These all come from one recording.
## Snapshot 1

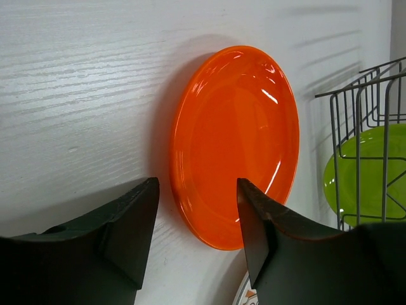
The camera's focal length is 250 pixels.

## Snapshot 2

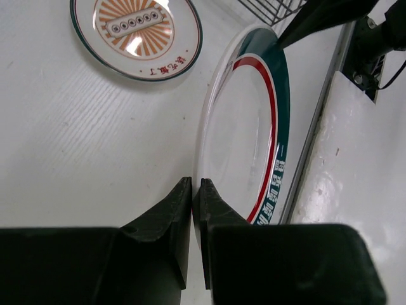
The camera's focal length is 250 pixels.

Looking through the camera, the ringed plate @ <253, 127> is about 9.5 inches away.
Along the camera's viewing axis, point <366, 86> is 21.7 inches out.
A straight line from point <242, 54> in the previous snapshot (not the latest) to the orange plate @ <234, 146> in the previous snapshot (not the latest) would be 2.7 inches long.
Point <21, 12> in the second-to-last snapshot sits 3.9 inches from the camera.
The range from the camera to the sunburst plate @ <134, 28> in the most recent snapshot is 13.6 inches.
